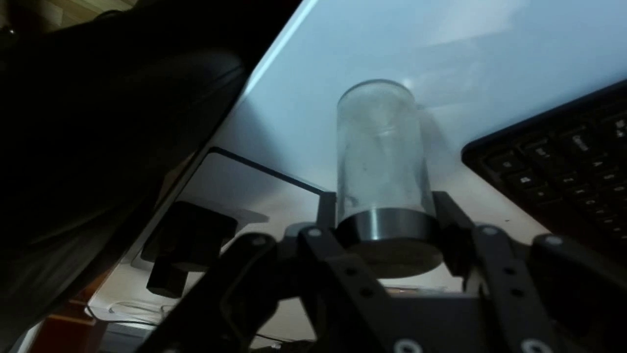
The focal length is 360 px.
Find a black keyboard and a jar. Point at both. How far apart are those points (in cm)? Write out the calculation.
Black keyboard: pixel (577, 166), depth ≈ 21.4 cm
Jar: pixel (381, 162), depth ≈ 15.6 cm
Difference across the image ≈ 12.7 cm
Depth difference = 21.4 - 15.6 = 5.8 cm
Distance = √(difference across the image² + depth difference²) = √(12.7² + 5.8²) = 14.0 cm
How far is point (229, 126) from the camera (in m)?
0.233
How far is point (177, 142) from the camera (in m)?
0.196
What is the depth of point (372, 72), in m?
0.191
